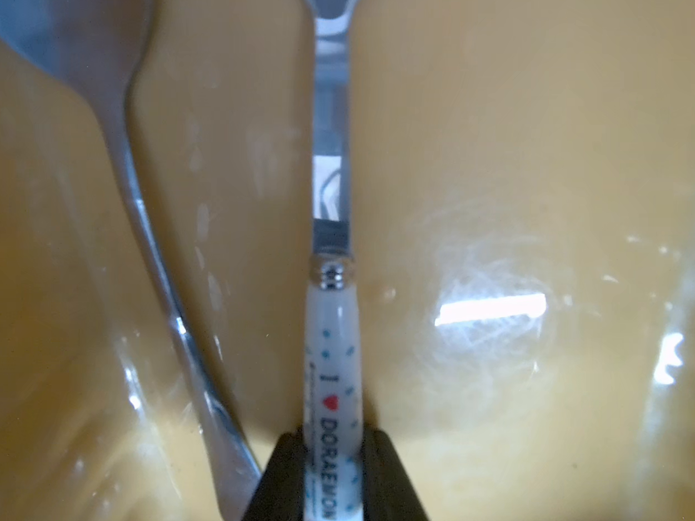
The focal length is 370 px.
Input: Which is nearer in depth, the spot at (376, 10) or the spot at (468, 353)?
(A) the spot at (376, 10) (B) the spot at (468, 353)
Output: A
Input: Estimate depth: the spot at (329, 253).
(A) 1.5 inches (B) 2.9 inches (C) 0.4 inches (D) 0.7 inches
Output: B
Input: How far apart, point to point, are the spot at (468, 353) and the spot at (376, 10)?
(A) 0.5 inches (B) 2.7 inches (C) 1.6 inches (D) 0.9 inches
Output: B
